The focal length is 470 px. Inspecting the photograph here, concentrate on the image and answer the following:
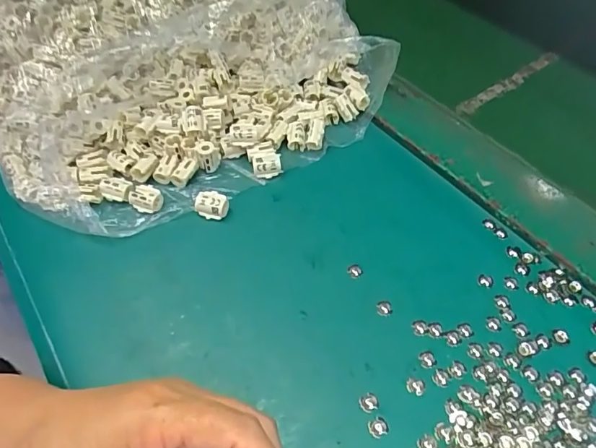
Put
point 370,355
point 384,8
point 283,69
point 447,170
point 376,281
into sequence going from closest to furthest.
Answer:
1. point 370,355
2. point 376,281
3. point 447,170
4. point 283,69
5. point 384,8

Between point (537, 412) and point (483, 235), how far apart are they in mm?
122

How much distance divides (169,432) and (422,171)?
0.260m

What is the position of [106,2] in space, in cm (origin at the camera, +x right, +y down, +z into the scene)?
(-17.5, -20.2, 43.0)

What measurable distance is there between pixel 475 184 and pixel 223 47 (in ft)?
0.796

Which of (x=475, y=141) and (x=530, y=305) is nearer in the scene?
(x=530, y=305)

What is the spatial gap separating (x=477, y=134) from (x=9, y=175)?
37.6 centimetres

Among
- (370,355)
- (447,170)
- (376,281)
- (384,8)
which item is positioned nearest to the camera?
(370,355)

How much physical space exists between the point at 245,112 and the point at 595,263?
0.286 m

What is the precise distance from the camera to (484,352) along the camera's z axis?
0.284 metres

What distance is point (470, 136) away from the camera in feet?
1.269

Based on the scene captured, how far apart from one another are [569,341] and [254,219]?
0.717 ft

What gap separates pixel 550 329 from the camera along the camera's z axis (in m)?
0.290

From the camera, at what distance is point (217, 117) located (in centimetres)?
38.8

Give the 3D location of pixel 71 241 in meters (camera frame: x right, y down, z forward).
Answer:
(-0.165, 0.013, 0.342)

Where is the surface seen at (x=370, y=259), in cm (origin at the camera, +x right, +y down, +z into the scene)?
(5.0, 2.5, 32.6)

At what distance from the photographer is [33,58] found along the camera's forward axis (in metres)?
0.391

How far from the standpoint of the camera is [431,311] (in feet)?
0.989

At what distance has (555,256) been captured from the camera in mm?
318

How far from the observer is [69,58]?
38.0cm

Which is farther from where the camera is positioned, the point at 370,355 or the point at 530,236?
the point at 530,236

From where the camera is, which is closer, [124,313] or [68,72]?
[124,313]

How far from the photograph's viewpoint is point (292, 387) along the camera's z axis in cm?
27.2
